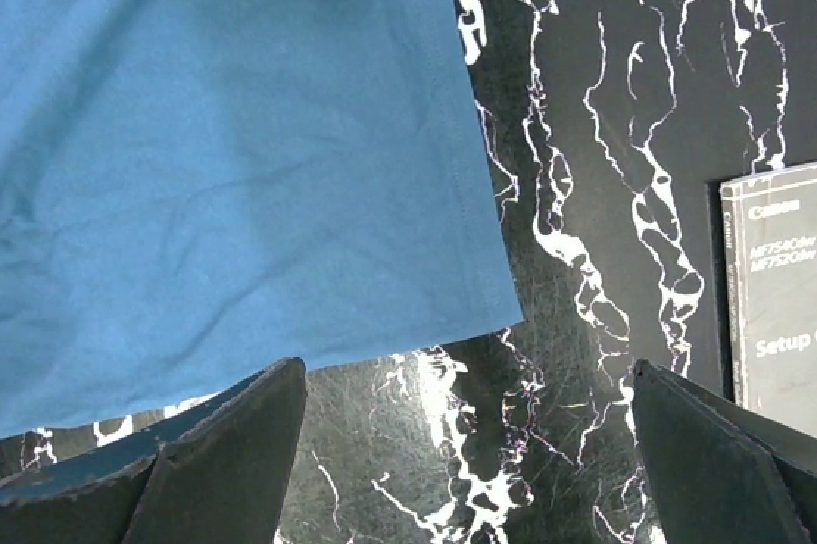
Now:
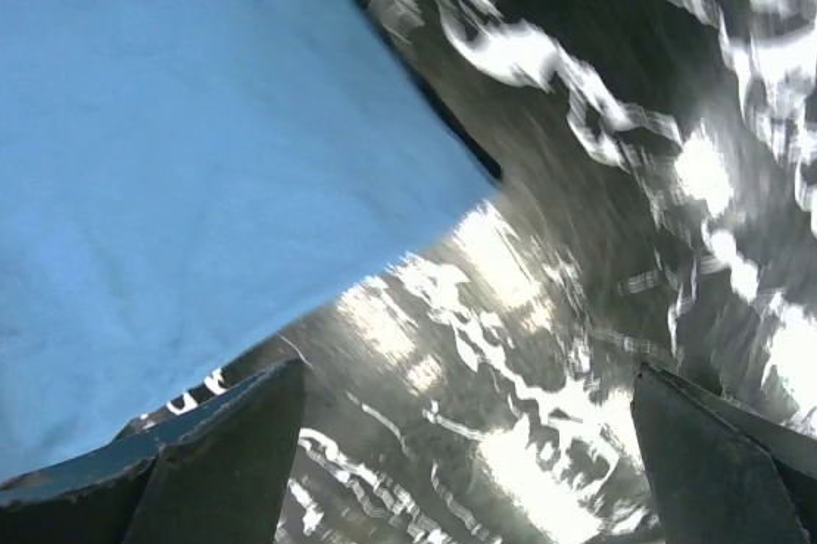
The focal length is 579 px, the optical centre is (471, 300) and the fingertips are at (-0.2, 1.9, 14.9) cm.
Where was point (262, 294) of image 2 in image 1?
[297, 340]
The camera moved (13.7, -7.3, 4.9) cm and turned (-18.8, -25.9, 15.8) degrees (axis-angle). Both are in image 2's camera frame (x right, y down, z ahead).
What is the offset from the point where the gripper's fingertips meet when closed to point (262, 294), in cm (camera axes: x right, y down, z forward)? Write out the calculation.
In image 1: (297, 340)
Lens distortion: small
Corrected for the turn = (297, 340) rotated by (18.8, 25.9, -15.8) degrees = (553, 157)
Disparity in x = 553 - 262 = 291 px
Pixels from centre = 553 - 471 = 82 px
Depth = (focal length * move right - pixels from centre * move ahead) / disparity = (579 * 13.7 - 82 * 4.9) / 291 = (7932.3 - 401.8) / 291 = 7530.5 / 291 = 25.9 cm
Right of the camera = (x - centre x) * depth / focal length = (262 - 471) * 25.9 / 579 = -9.3 cm
Down from the camera = (y - centre y) * depth / focal length = (294 - 300) * 25.9 / 579 = -0.3 cm
Offset = (right, down, depth) - fingertips = (-9.3, -0.3, 25.9) - (-0.2, 1.9, 14.9) = (-9.1, -2.2, 11.0) cm
Is that point where the fingertips would close? no
